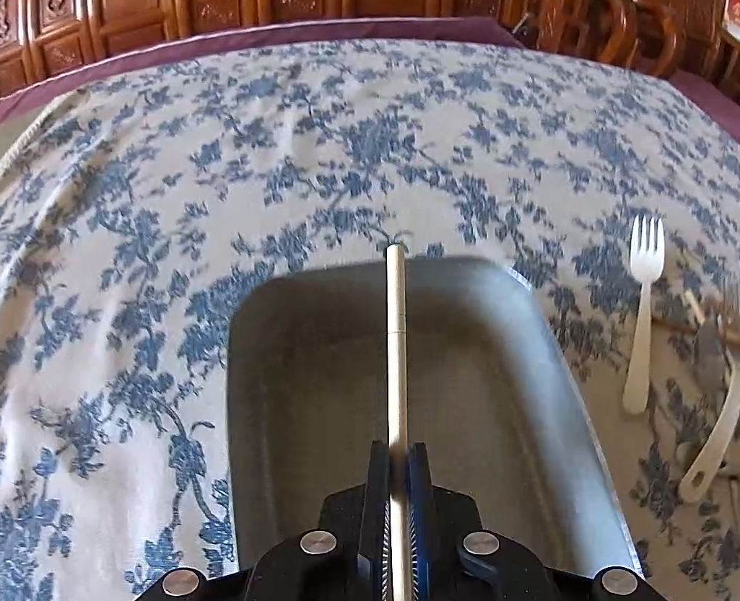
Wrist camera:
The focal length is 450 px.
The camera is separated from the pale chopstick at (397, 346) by 128 mm.
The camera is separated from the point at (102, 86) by 480 mm.
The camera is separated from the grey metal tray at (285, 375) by 204 mm.
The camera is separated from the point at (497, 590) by 63 mm.
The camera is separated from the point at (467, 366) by 211 mm.
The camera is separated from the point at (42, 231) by 279 mm.
